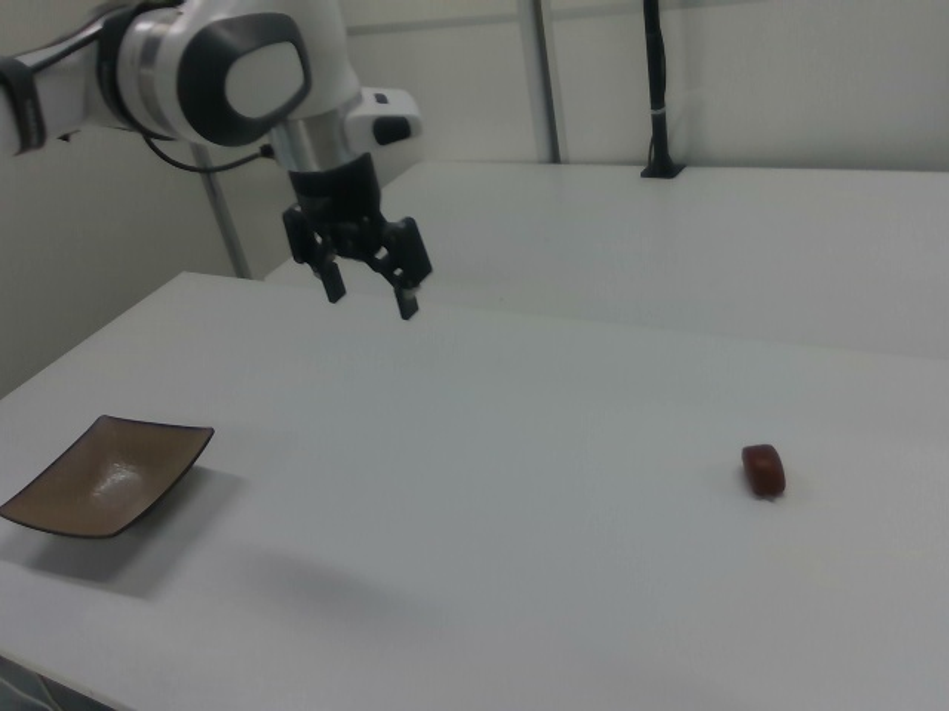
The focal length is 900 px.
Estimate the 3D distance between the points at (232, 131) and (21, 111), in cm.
14.7
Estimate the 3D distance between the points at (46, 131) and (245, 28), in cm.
16.6
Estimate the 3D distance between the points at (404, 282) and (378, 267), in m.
0.027
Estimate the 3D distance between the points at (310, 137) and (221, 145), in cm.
9.0
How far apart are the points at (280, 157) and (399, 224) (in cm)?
11.6
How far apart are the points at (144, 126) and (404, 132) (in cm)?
20.7
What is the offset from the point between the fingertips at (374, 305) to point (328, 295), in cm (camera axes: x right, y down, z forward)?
-4.7, -1.1, 1.0
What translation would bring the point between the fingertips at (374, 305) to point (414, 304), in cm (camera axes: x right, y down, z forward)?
4.2, 0.1, -4.0
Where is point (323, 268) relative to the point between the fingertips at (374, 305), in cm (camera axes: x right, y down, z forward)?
-4.9, -3.6, -0.6
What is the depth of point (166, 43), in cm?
63.5
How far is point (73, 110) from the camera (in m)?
0.676
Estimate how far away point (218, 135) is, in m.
0.655
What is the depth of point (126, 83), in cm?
66.2
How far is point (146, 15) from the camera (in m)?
0.674
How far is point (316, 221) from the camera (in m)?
0.796
